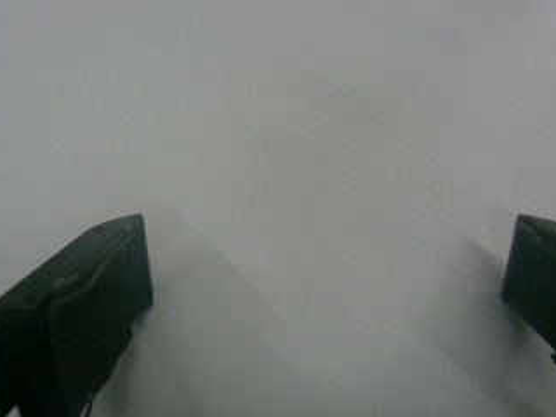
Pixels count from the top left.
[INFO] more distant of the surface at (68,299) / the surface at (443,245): The surface at (443,245)
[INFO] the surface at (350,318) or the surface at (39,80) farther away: The surface at (39,80)
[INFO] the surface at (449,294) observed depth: 10.2 cm
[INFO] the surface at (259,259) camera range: 10.7 cm
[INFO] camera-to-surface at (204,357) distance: 9.7 cm
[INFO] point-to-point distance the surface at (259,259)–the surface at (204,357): 2.9 cm
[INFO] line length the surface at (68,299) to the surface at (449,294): 9.0 cm
